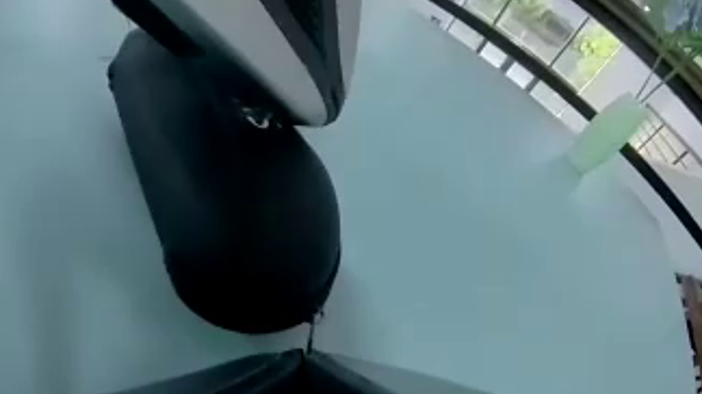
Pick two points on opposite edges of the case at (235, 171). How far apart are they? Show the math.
Actual size: about 6.0 cm
Edges: (146, 200), (311, 148)
Size in the image = sqrt((311 - 146)^2 + (200 - 148)^2) = 173 px
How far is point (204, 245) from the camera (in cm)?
9.4
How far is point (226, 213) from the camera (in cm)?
9.4
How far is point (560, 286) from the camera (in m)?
0.206
